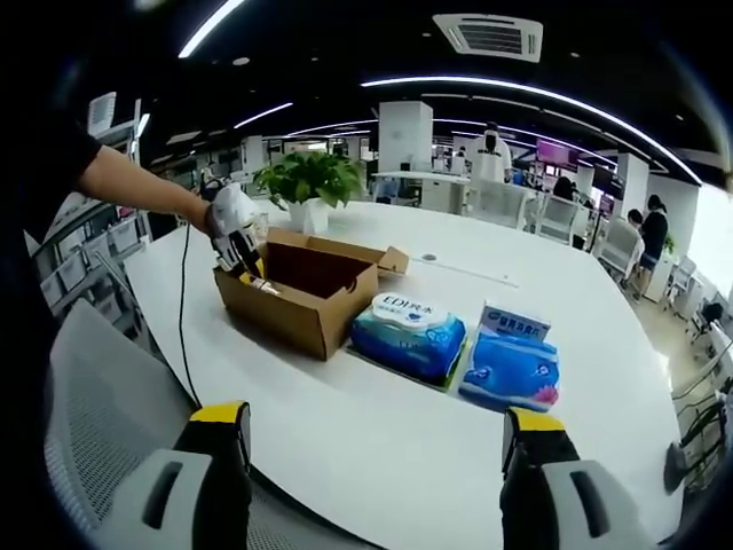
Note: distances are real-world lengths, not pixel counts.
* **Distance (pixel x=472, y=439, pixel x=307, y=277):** 41 centimeters
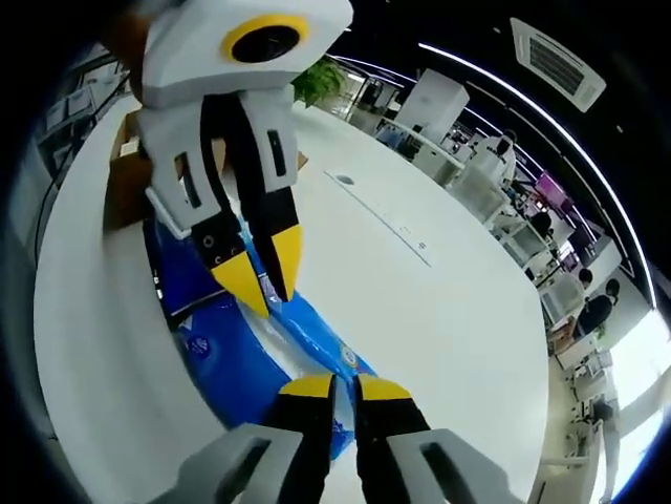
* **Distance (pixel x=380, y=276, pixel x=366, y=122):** 576 centimeters
